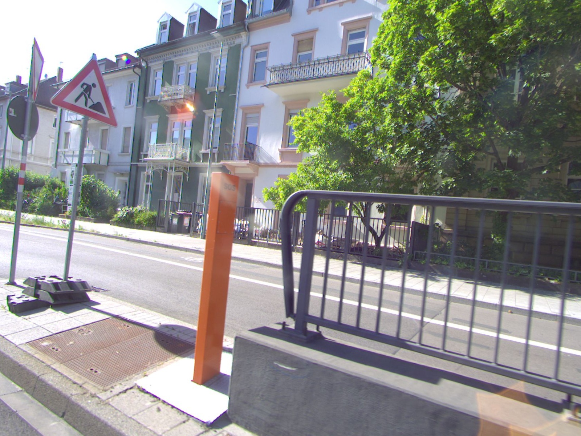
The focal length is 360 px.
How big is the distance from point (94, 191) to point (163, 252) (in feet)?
47.6

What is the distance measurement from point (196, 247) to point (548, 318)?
10188 millimetres

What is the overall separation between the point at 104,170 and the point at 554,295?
3059cm

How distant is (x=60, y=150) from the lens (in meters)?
31.0

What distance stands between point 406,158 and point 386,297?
212 inches

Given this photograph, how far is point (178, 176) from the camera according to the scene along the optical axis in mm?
25560

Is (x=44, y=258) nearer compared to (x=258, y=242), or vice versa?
(x=44, y=258)

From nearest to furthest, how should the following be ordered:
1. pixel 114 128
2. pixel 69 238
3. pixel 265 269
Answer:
pixel 114 128
pixel 265 269
pixel 69 238

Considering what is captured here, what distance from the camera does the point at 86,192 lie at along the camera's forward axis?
23.6m

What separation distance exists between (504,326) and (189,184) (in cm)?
2118

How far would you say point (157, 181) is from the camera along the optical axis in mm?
25855

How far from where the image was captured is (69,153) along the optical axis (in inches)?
1203

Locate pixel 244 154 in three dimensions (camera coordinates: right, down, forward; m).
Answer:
(-2.77, -3.66, 21.86)

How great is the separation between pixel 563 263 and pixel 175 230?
16834mm

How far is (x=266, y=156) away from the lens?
20530 millimetres

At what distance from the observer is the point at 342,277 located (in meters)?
8.99

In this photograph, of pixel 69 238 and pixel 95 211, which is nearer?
pixel 69 238

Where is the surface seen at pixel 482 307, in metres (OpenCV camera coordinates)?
(3.96, 1.77, 7.26)

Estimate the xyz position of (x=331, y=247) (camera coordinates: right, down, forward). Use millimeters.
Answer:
(280, 198, 2447)

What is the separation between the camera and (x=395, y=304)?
6734 mm

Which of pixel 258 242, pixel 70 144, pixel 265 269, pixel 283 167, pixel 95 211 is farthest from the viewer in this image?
pixel 70 144

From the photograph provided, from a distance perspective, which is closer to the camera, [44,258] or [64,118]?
[44,258]

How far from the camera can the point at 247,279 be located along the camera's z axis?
7911 mm
